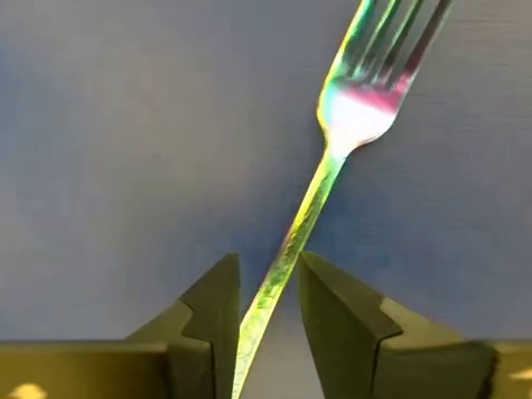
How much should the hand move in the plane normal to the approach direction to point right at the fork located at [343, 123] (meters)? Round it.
right by 0.03; up by 0.04
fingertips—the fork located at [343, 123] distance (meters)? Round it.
0.05
